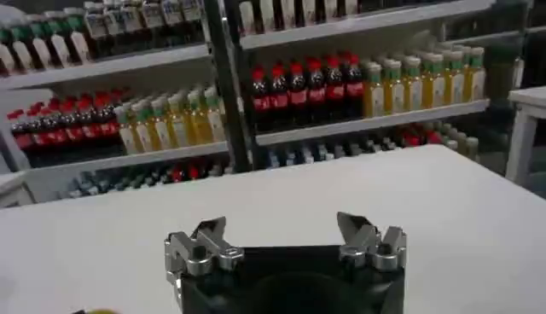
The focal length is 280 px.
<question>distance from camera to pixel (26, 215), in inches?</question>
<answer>23.3in.</answer>
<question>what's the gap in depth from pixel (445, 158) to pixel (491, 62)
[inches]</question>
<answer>18.5in.</answer>
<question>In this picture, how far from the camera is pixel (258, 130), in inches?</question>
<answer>43.5in.</answer>
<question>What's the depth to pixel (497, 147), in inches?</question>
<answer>42.6in.</answer>
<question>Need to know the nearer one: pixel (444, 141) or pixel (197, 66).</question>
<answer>Pixel (444, 141).</answer>
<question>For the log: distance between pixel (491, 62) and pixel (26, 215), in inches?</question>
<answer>57.5in.</answer>
